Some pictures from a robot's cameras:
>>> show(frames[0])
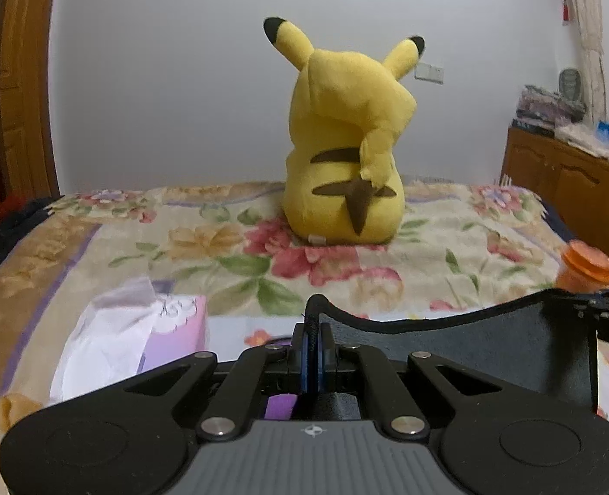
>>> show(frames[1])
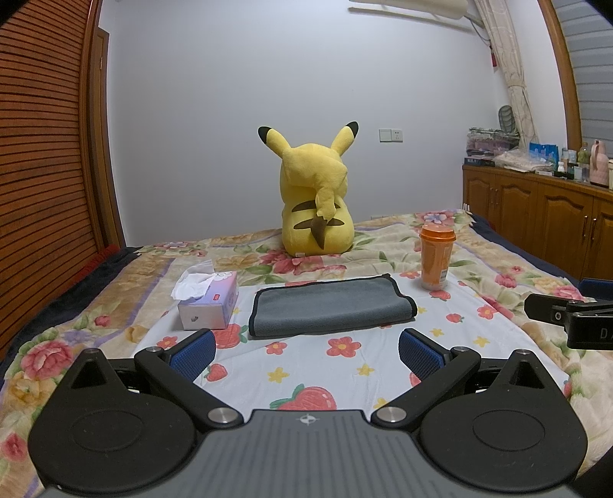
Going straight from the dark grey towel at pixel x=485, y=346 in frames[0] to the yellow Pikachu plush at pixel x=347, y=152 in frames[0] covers 41.4 centimeters.
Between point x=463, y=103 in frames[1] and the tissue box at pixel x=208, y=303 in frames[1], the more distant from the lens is point x=463, y=103 in frames[1].
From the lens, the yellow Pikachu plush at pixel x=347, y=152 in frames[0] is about 53.2 centimeters away.
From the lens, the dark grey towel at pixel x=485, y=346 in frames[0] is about 19.4 centimeters away.
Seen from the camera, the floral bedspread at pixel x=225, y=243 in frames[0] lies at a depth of 57.8 centimeters.
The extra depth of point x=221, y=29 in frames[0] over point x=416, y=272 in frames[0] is 66.2 centimeters.
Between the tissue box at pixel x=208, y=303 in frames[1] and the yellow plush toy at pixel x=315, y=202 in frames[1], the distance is 47.8 centimeters.
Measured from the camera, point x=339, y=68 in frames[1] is 154.9 centimeters away.
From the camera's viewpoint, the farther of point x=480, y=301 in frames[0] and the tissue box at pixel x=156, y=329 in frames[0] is point x=480, y=301 in frames[0].
